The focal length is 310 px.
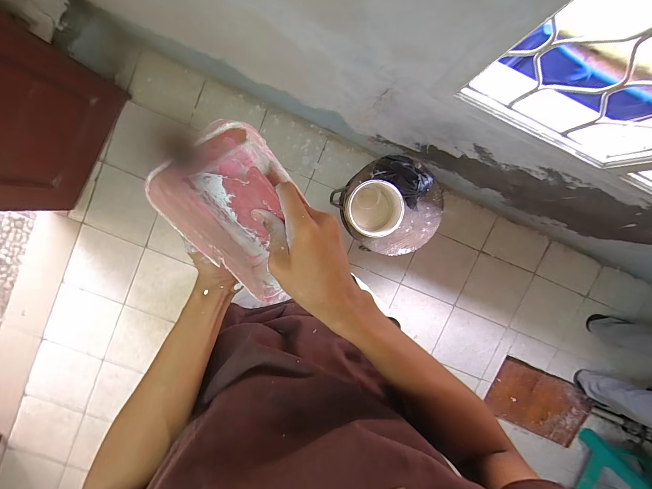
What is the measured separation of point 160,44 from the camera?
1269mm

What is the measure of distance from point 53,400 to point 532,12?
2.246m

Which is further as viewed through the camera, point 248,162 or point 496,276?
point 496,276

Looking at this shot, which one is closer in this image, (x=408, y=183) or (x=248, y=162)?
(x=248, y=162)

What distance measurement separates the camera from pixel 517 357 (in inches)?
63.53

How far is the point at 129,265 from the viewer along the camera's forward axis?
1457 mm

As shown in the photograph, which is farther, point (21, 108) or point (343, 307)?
point (21, 108)

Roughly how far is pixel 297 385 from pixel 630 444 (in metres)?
2.389

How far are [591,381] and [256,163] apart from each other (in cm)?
197.1

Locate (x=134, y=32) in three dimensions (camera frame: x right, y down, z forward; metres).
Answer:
(-0.766, -0.851, 1.226)

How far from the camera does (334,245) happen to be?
0.939 ft

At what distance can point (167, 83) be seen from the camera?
138.9cm

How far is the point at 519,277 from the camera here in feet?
4.929

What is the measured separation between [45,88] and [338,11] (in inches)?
43.21

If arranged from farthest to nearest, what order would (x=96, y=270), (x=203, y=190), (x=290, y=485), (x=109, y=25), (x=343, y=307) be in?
(x=96, y=270)
(x=109, y=25)
(x=203, y=190)
(x=343, y=307)
(x=290, y=485)

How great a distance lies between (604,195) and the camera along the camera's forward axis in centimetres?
84.3

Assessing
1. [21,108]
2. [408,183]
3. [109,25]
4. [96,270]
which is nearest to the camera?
[408,183]

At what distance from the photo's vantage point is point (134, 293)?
4.822 ft

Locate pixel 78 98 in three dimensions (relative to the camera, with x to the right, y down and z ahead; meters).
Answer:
(-0.948, -0.560, 1.171)

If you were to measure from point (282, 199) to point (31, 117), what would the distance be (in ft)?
4.395

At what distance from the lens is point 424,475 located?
22.3 centimetres

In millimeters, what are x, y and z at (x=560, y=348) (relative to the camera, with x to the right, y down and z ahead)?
(1205, 534, 1574)

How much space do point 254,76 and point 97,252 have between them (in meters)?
1.095
